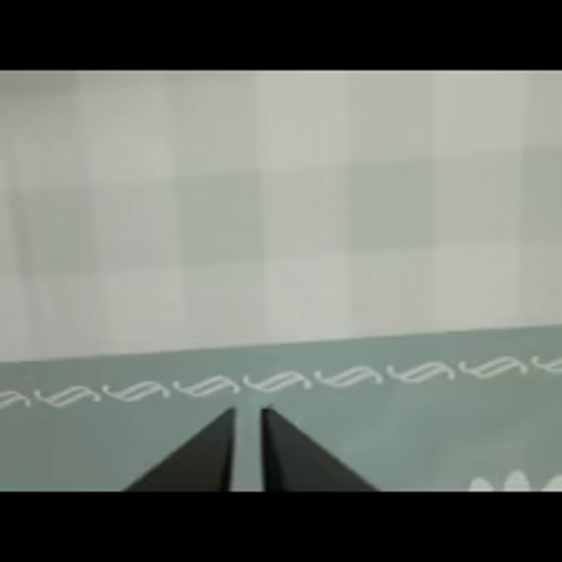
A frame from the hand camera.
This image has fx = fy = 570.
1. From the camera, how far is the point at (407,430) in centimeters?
About 30.7 cm.
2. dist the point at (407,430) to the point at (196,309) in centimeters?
About 12.9 cm.
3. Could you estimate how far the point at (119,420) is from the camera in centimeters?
About 31.0 cm.
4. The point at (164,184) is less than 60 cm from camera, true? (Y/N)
Y.
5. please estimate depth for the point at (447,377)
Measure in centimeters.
About 30.4 cm.
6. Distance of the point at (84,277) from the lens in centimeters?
About 29.4 cm.
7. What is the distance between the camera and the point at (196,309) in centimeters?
About 29.8 cm.
